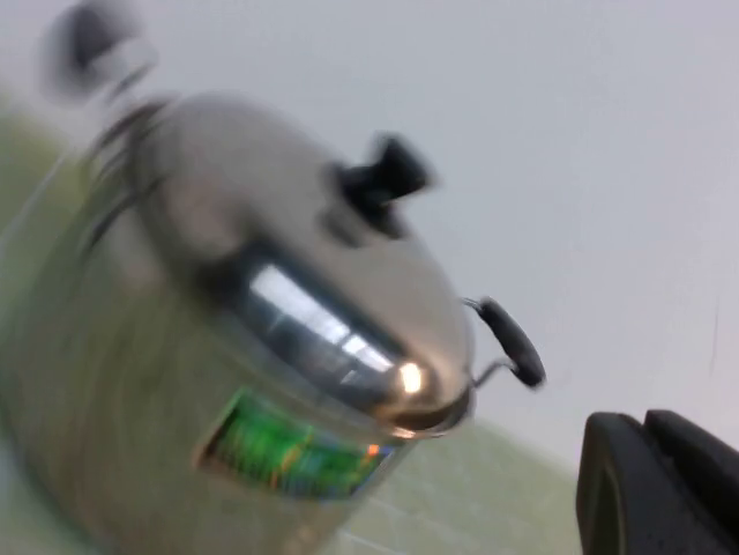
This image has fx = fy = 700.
From the viewpoint of this photo, the surface at (713, 421) is 0.662 m away.
The distance from the camera to the surface at (331, 130) exceeds that to the surface at (42, 525) by 0.187 m.
Seen from the camera, the surface at (543, 182) lies at a depth of 0.529 m.
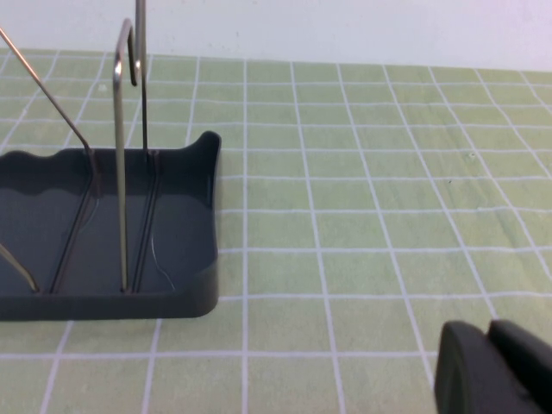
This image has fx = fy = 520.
From the viewpoint of this photo, the surface at (22, 260) is 0.351 m away.
The distance from the camera to the surface at (251, 76) exceeds that to the surface at (410, 320) by 0.241 m.
Seen from the camera, the surface at (134, 358) lies at a depth of 0.300 m.
